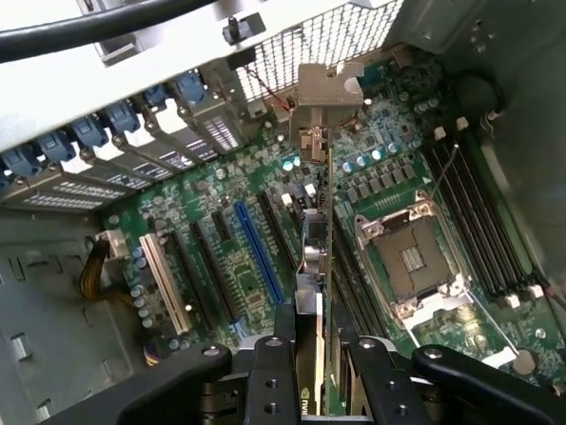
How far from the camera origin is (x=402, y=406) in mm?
77

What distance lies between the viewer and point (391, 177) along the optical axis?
0.314 metres

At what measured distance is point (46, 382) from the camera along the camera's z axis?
20.5cm

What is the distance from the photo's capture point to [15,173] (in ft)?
0.693

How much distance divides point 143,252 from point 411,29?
0.872 ft

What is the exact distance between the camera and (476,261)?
1.008 feet

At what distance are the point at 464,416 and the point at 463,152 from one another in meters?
0.262

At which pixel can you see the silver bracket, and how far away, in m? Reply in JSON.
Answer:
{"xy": [329, 99], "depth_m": 0.136}

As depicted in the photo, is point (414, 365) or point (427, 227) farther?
point (427, 227)

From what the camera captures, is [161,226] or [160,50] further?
[161,226]

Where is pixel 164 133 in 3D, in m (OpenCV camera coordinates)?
(-0.071, -0.047, 0.223)

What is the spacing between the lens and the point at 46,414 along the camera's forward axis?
196 millimetres

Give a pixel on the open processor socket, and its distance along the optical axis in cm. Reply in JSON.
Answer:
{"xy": [413, 257], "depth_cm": 31.2}

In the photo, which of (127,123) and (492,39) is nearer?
(127,123)

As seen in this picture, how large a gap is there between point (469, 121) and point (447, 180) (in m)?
0.052

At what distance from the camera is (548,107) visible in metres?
0.225

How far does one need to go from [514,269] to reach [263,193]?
0.708 ft

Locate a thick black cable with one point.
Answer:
(104, 24)

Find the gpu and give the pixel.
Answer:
(313, 257)

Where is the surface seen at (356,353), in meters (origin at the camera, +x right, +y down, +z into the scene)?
(0.021, 0.039, 0.104)

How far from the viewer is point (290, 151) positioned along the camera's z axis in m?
0.320
